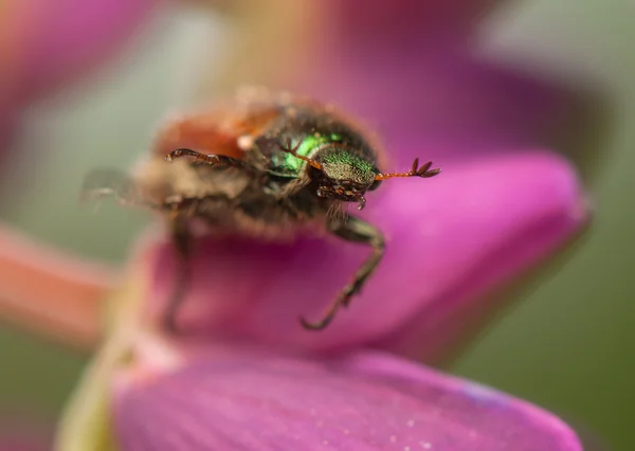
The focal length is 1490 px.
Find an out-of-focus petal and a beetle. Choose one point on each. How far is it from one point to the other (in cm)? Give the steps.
Out-of-focus petal: at (413, 271), depth ≈ 4.1 cm
Beetle: at (260, 180), depth ≈ 3.9 cm
Gap in the image plane ≈ 0.5 cm
Depth gap = 4.1 - 3.9 = 0.2 cm
Total distance = √(gap in the image plane² + depth gap²) = √(0.5² + 0.2²) = 0.5 cm
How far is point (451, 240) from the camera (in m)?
0.042
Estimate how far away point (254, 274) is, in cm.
4.4
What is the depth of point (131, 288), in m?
0.047
